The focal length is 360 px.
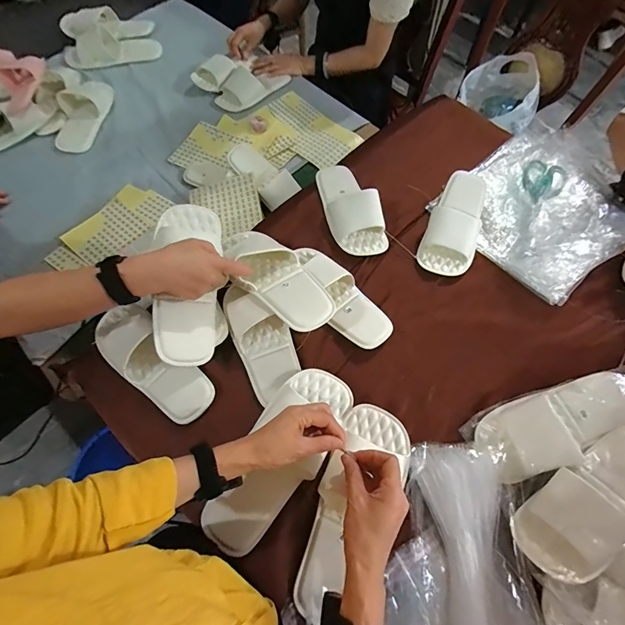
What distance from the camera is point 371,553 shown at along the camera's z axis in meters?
0.367

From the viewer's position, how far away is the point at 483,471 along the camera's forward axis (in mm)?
498

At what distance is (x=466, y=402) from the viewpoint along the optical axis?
56.3 centimetres

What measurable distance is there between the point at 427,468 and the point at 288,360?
25.8 centimetres

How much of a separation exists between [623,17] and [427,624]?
1.360 metres

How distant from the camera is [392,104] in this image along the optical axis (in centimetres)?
124.5

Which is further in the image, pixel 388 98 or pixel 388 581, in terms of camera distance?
pixel 388 98

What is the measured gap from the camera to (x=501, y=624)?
42.0cm

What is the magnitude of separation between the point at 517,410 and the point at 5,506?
1.974 ft

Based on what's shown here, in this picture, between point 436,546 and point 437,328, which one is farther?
point 437,328

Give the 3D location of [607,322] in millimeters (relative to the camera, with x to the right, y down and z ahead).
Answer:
(513, 17, 623)

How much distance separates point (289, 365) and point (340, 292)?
16.2 centimetres

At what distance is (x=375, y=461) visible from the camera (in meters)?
0.425

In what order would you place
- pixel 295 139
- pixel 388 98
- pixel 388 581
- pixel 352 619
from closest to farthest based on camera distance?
1. pixel 352 619
2. pixel 388 581
3. pixel 295 139
4. pixel 388 98

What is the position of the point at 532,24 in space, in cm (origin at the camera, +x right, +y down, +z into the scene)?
(64.9, -85.1, 105.8)

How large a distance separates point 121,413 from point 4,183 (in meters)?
0.713

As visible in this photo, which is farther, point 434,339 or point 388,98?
point 388,98

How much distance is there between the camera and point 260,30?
1042mm

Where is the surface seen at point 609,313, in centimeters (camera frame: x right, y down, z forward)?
(52.1, 0.2, 62.8)

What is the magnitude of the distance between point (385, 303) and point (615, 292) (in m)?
0.411

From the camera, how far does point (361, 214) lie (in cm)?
66.3

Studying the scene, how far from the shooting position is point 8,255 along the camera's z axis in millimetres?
815

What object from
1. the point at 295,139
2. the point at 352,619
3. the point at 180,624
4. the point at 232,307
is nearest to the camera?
the point at 180,624
